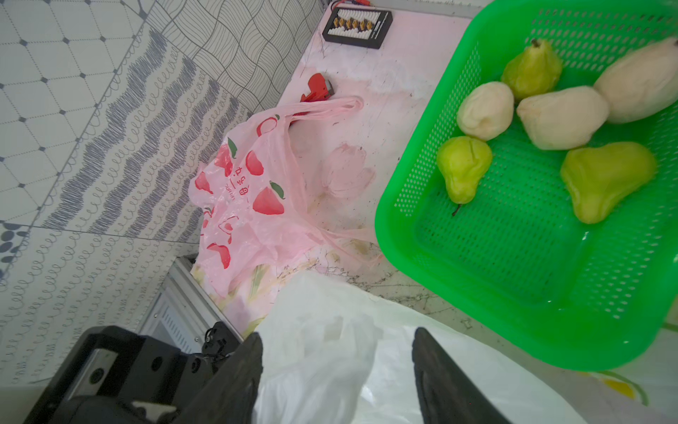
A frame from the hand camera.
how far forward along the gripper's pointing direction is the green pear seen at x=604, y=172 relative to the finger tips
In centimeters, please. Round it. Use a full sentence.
Depth-wise, along the approach, the green pear seen at x=604, y=172 lies in front of the fingers by 19 centimeters.

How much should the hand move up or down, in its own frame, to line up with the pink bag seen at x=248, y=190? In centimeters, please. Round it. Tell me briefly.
It's 7 centimeters down in the gripper's frame.

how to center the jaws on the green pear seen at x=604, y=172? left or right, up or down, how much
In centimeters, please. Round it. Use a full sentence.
To aim the arm at the green pear seen at x=604, y=172, jog it 29 centimeters to the right and 0 centimeters up.

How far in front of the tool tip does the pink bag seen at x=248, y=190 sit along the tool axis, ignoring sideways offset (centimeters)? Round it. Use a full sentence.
In the pointing direction, the distance still to close between the jaws and the pink bag is 31 centimeters.

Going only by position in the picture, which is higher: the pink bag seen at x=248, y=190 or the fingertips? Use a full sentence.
The pink bag seen at x=248, y=190 is higher in the picture.

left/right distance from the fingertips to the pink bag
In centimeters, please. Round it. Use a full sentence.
The sideways correction needed to align the end effector with the pink bag is 15 centimeters to the left.

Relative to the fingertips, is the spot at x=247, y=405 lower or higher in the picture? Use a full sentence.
The spot at x=247, y=405 is lower in the picture.

